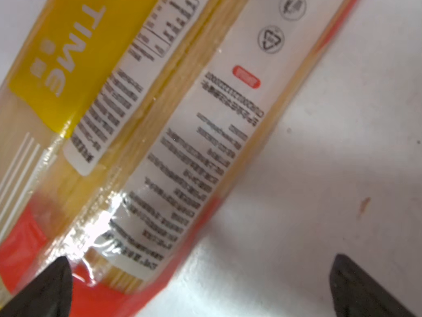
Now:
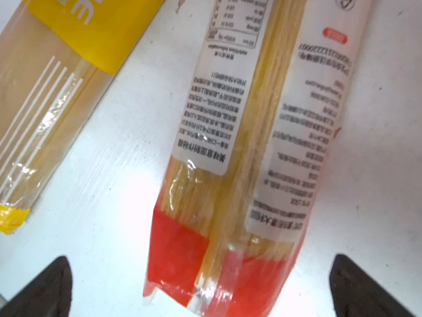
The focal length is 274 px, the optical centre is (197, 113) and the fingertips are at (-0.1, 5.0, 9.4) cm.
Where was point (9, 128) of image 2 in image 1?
out of view
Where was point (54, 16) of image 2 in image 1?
[30, 91]
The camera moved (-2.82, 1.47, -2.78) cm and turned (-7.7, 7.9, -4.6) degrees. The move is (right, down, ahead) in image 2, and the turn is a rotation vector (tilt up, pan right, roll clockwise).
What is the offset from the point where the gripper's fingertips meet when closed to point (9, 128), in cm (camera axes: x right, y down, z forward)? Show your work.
Same point in image 1: out of view, so can't triangulate
Depth by eye ≈ 17.4 cm
Right of the camera ≈ -11.9 cm
Down from the camera ≈ 0.8 cm
Offset = (right, down, depth) - fingertips = (-11.9, 0.8, 17.4) - (-0.1, 5.0, 9.4) = (-11.8, -4.2, 8.0) cm
If I closed now, would that point be between the fingertips? no
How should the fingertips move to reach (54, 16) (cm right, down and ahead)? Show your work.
Same point in image 1: (30, 91)
Lens distortion: small
Without the rotation = (30, 91) rotated by (7.7, -7.9, 4.6) degrees = (-28, 32)
Parallax in x = -28 - 54 = -82 px
Pixels from centre = -28 - 197 = -225 px
Depth = (focal length · move right - pixels from centre · move ahead) / parallax = (274 · (-2.82) - (-225) · (-2.78)) / (-82) = (-772.68 - 625.5) / (-82) = -1398.18 / (-82) = 17.1 cm
Right of the camera ≈ -8.9 cm
Down from the camera ≈ -5.7 cm
Offset = (right, down, depth) - fingertips = (-8.9, -5.7, 17.1) - (-0.1, 5.0, 9.4) = (-8.8, -10.7, 7.7) cm
If I closed now, would that point be between the fingertips? no
